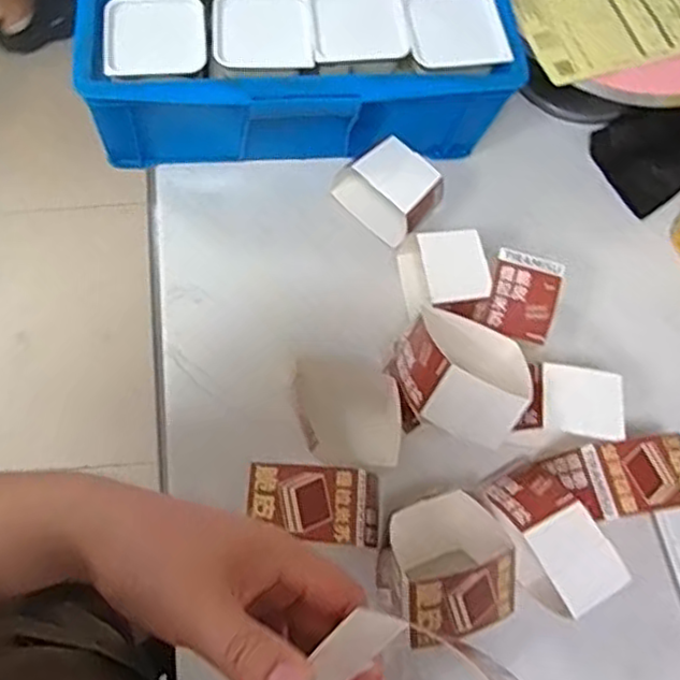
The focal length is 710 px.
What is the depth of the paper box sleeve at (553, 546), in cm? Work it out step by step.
Edges: (510, 471), (607, 600)
Actual span ≈ 14.0 cm
Apparent span = sqrt((607 - 510)^2 + (600 - 471)^2) = 161 px
Distance from the camera = focal length * actual span / apparent span = 710 * 14.0 / 161 = 61.7 cm
